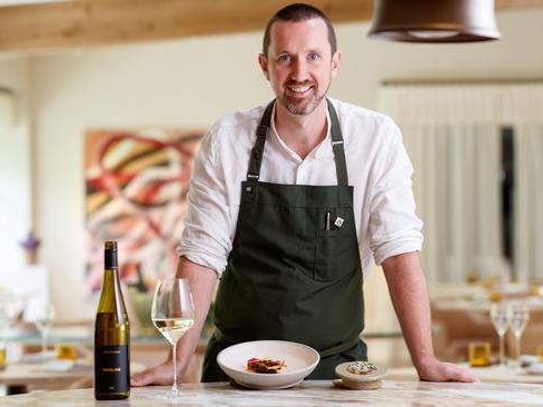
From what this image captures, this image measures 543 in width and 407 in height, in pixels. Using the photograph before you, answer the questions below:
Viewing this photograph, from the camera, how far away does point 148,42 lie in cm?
900

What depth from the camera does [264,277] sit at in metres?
2.64

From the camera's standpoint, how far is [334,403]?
6.70 ft

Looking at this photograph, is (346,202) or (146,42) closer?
(346,202)

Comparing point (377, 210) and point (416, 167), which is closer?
point (377, 210)

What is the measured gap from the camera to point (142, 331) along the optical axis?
628 centimetres

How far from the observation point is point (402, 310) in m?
2.59

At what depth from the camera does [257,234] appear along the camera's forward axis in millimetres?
2653

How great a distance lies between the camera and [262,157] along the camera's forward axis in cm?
268

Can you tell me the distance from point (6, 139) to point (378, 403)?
9.57 metres

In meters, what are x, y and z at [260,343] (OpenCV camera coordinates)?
(-0.02, 0.31, 2.40)

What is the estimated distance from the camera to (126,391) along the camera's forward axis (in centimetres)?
213

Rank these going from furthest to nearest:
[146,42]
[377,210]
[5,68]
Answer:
[5,68]
[146,42]
[377,210]

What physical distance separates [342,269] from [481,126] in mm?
8492

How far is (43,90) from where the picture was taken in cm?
1136

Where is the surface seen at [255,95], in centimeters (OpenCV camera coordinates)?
(-16, -110, 1115)

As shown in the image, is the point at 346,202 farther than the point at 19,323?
No

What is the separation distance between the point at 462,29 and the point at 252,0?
5.79 metres

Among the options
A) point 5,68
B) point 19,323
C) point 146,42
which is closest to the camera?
point 19,323

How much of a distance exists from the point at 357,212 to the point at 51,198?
8.99 meters

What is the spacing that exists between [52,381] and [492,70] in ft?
24.0

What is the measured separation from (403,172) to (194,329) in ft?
2.14

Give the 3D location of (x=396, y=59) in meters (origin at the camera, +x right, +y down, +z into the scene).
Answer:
(1.26, -1.45, 11.06)
